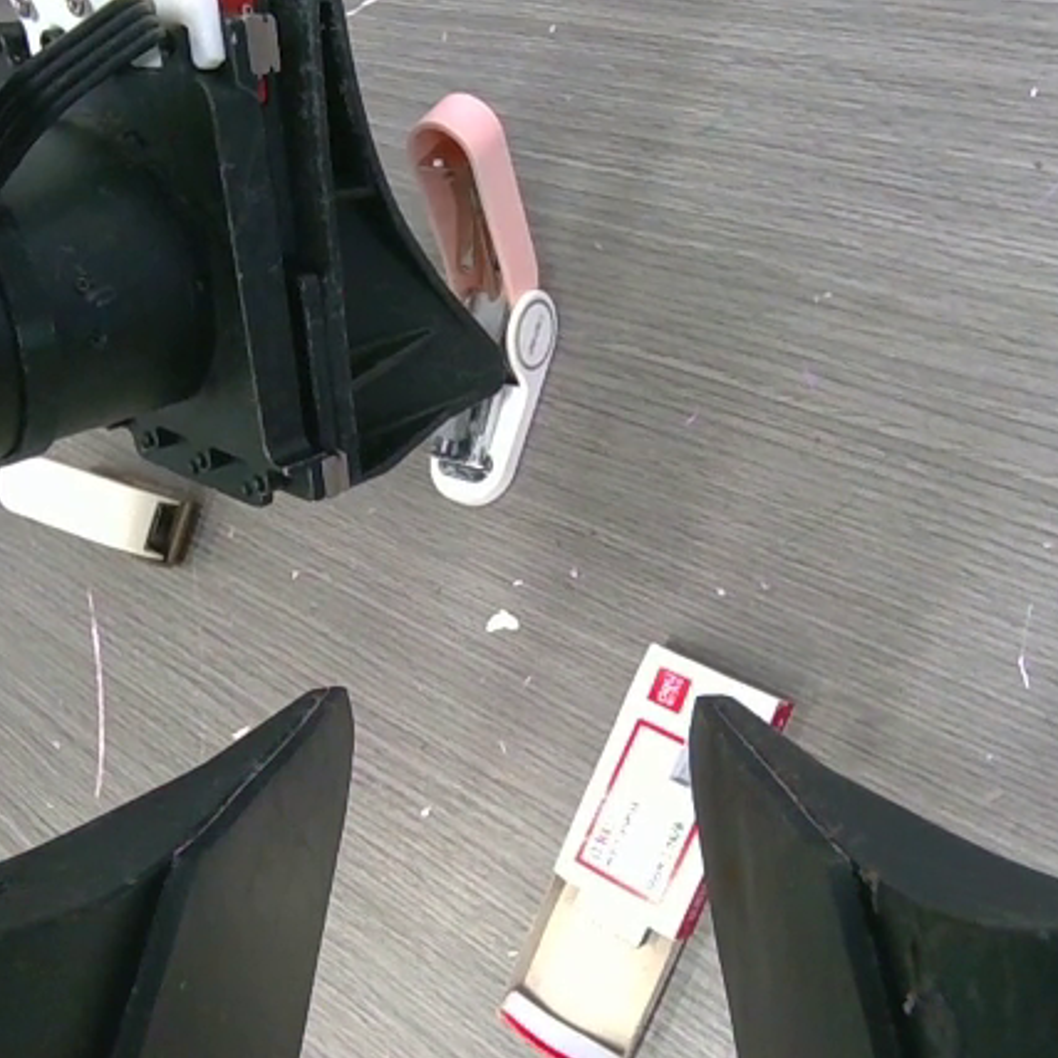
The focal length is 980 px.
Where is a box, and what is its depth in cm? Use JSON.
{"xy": [625, 898], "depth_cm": 25.5}
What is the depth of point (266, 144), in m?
0.176
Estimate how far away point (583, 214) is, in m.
0.304
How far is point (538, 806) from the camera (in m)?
0.283
